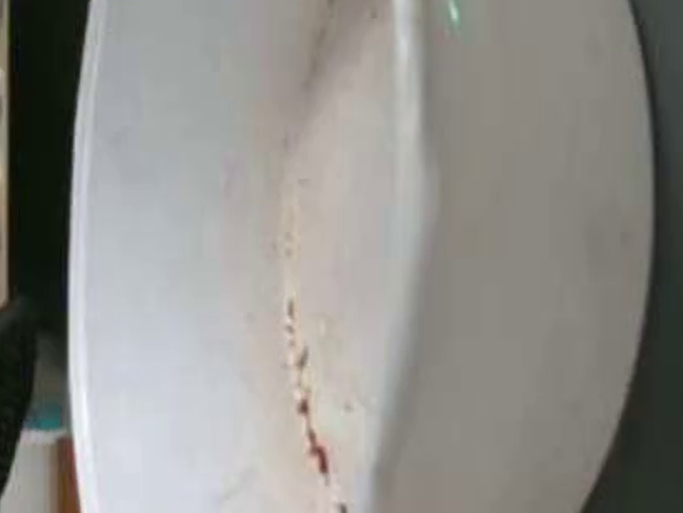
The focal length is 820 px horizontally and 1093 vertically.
Of point <232, 77> and point <480, 149>, which one is farther from the camera? Answer in a sentence.

Point <232, 77> is the farther one.

Estimate the distance from the camera to the bowl at <368, 204>. Tell me briefly.

Approximately 0.321m.

If I'm looking through this camera, how far away is point <172, 340>? Answer in a sentence.

The camera is 0.354m from point <172, 340>.

Depth order question: does point <313, 468> come after point <20, 44> going away from the camera?

no

Tell me how far into the scene point <159, 368> sits, measured from the camera. Tell me briefly.

Maybe 0.348m.

If I'm looking through this camera, how far away is point <117, 406>? Answer in a sentence.

It's roughly 0.340m from the lens.

